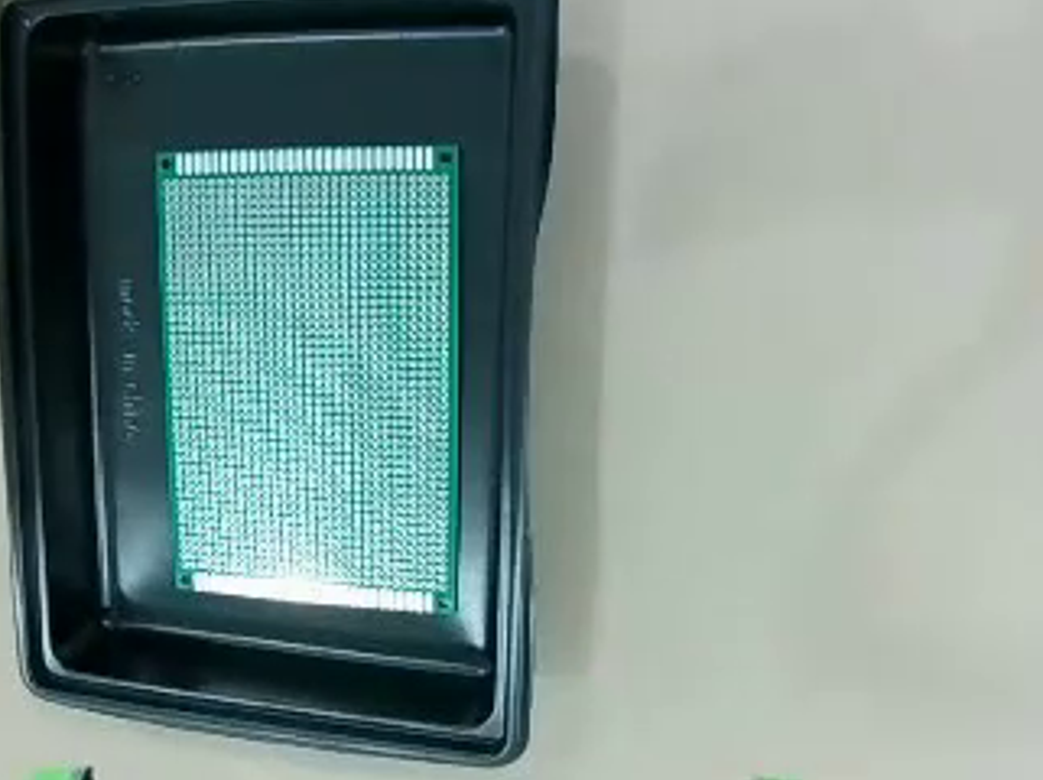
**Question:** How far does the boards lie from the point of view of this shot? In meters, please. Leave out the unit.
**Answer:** 0.295

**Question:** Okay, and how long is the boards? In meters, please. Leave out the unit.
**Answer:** 0.119

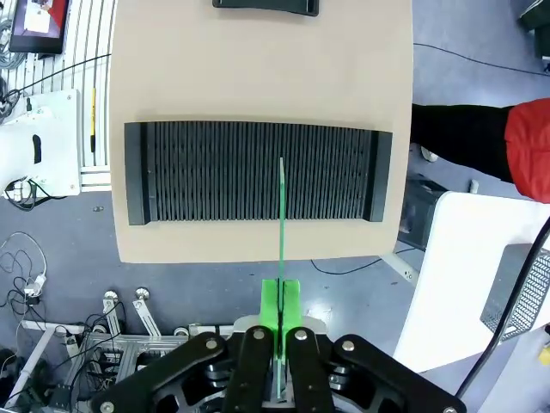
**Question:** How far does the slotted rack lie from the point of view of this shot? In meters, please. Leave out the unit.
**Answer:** 0.523

